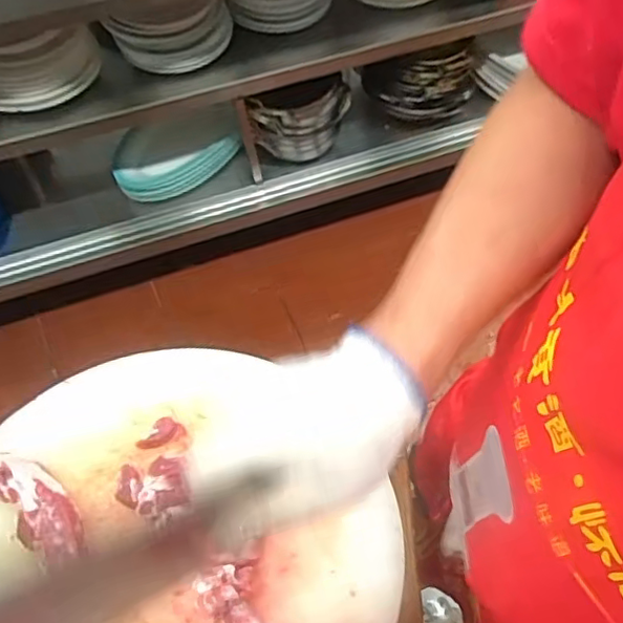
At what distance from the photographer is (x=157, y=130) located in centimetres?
169.5

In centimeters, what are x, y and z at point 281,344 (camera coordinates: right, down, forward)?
(-7.5, 10.4, 175.9)

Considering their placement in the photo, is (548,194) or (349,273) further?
(349,273)

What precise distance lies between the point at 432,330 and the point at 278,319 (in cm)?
141.3

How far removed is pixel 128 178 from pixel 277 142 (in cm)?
36.1

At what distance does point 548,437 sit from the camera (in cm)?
29.8

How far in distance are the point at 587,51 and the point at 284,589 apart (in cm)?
43.8

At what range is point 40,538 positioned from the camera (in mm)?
523

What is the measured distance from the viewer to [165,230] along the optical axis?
1.630 meters

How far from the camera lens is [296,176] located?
1677 mm

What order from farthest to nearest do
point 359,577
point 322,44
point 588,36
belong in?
point 322,44 → point 359,577 → point 588,36

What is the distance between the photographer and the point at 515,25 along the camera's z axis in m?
1.572

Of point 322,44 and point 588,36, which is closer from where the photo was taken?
point 588,36

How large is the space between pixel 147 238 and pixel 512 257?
1.369 metres

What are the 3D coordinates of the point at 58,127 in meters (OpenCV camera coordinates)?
(-0.503, -0.354, 1.449)

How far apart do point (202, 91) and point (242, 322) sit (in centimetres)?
55.9

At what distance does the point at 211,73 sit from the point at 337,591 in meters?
1.217

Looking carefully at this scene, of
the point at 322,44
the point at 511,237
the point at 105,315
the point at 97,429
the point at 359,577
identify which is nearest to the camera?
the point at 511,237

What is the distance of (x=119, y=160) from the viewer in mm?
1656

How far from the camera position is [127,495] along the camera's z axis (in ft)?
1.833

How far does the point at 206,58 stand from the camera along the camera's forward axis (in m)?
1.475

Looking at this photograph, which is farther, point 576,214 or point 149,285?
point 149,285

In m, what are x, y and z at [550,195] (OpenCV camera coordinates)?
(0.140, -0.065, 0.362)
